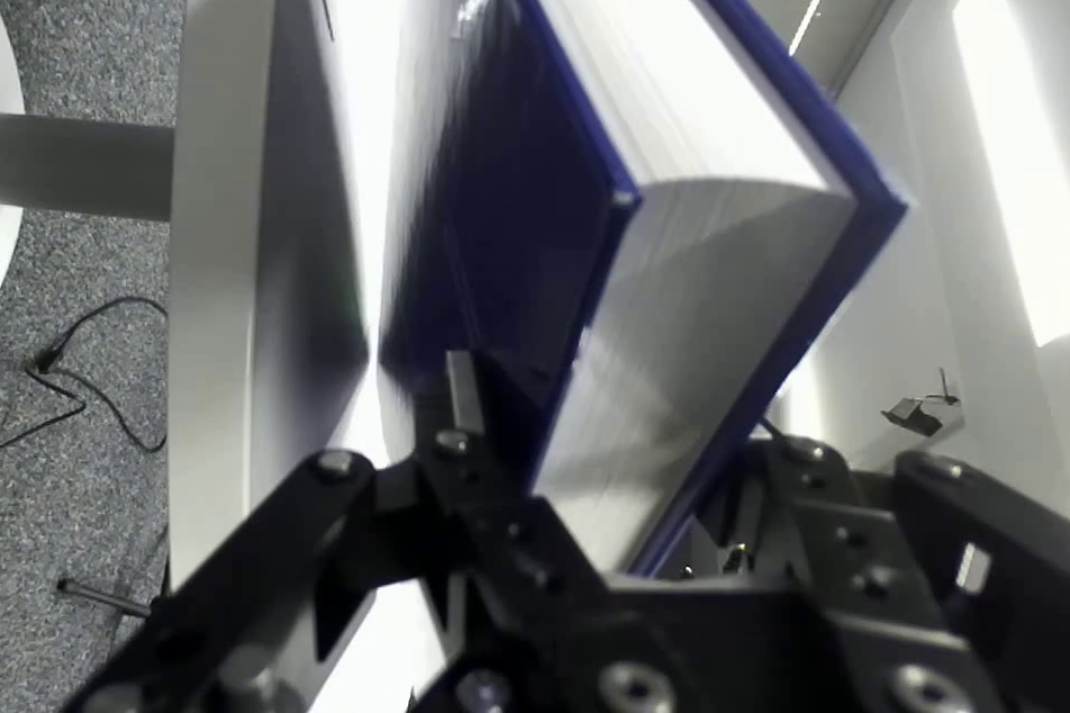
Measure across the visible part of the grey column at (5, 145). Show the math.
Real size: about 8.4 cm
Endpoints: (0, 203), (9, 114)
Size in pixels = sqrt((9 - 0)^2 + (203 - 114)^2) = 89 px
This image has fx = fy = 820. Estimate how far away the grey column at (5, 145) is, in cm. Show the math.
Distance = focal length * real size / size in pixels = 820 * 8.4 / 89 = 77.4 cm
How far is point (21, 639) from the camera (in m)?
1.234
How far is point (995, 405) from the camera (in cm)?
264.7
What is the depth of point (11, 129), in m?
0.758
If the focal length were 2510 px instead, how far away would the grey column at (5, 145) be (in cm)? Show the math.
Distance = focal length * real size / size in pixels = 2510 * 8.4 / 89 = 236.9 cm
